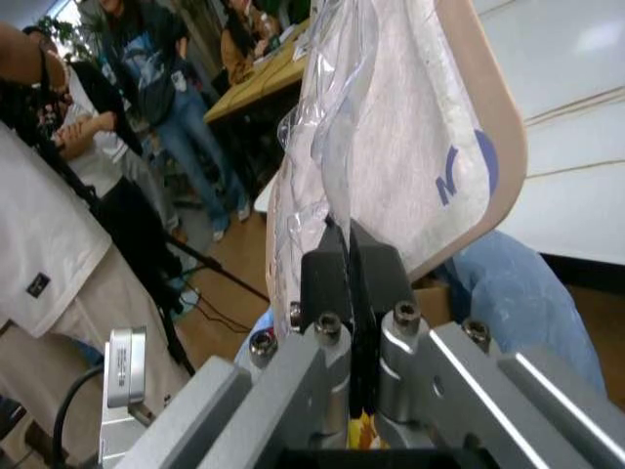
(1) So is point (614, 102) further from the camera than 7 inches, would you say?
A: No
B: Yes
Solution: B: Yes
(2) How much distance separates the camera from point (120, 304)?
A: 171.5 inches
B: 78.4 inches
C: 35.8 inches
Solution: C: 35.8 inches
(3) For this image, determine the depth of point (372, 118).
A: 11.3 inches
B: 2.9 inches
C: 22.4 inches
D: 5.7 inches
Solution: D: 5.7 inches
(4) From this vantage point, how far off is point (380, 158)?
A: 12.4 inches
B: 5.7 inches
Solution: B: 5.7 inches
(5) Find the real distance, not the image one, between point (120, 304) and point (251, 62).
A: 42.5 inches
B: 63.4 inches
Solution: B: 63.4 inches
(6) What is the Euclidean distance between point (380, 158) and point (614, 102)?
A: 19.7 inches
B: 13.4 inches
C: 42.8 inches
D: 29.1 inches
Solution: B: 13.4 inches
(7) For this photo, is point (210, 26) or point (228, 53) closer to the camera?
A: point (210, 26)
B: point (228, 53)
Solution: B: point (228, 53)
